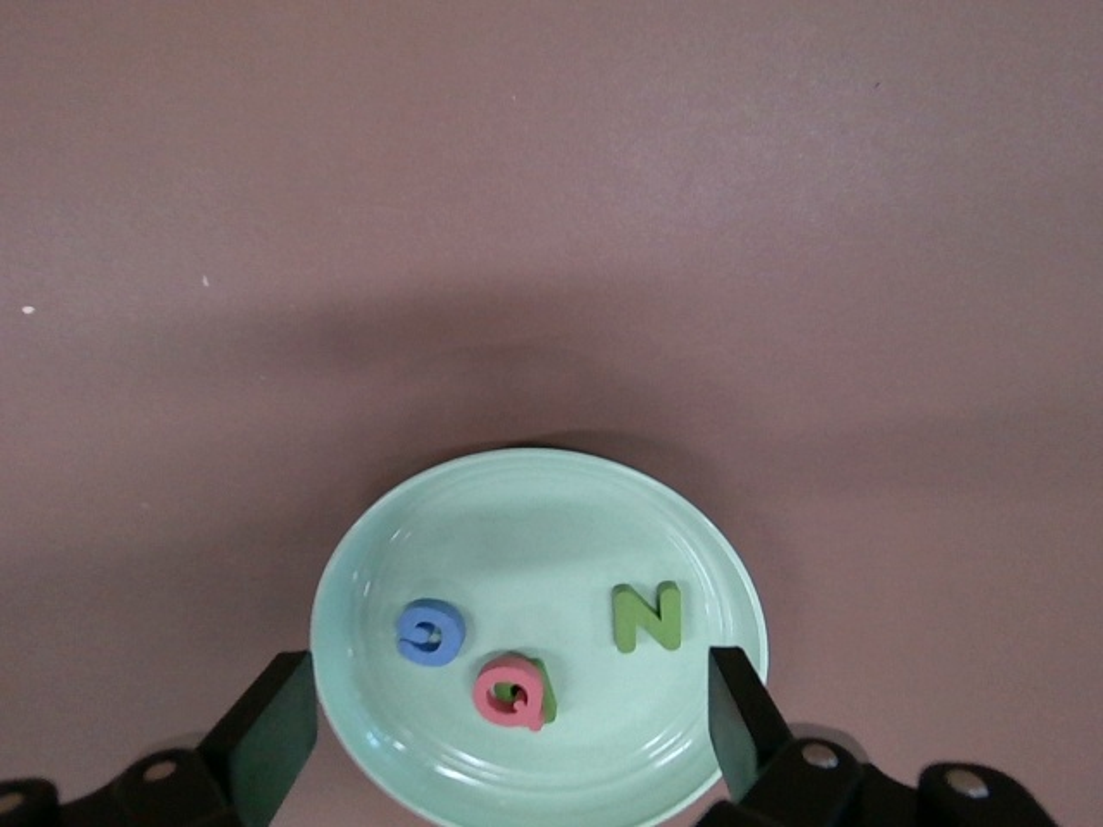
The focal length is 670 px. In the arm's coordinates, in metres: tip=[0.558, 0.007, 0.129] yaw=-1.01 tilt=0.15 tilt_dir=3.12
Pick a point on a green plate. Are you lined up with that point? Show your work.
Green plate: pixel (519, 534)
Going straight down, the gripper lands at: (552, 483)
Gap right in the image ≈ -0.015 m
Gap up in the image ≈ -0.025 m
Image right, in the arm's axes = (cos(yaw), sin(yaw)) = (cos(-1.01), sin(-1.01)) = (0.532, -0.847)
Image up, in the arm's axes = (-sin(yaw), cos(yaw)) = (0.847, 0.532)
Move = gap right × image right + gap up × image up = -0.015 × (0.532, -0.847) + (-0.025) × (0.847, 0.532) = (-0.029, -0.001) m
Goal = tip + move = (0.558, 0.007) + (-0.029, -0.001) = (0.529, 0.006) m
Distance to move = √((-0.029)² + (-0.001)²) = 0.029 m
Lined up (within 0.02 m)? 0.029 ≥ 0.02, so no
